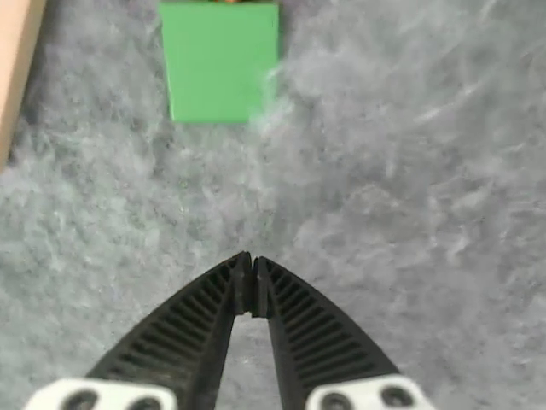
ok so the spot at pixel (271, 96) and the spot at pixel (500, 287), which one is further away from the camera in this shot
spot at pixel (500, 287)
More than 8 cm between the camera and the spot at pixel (470, 182)?
yep
What's the camera's distance to the spot at pixel (240, 236) (centimetres)? Leave out the unit.
14.7
Find the distance between the spot at pixel (405, 141) and the camera. Answer in centimetres. Leave out the unit.
14.0
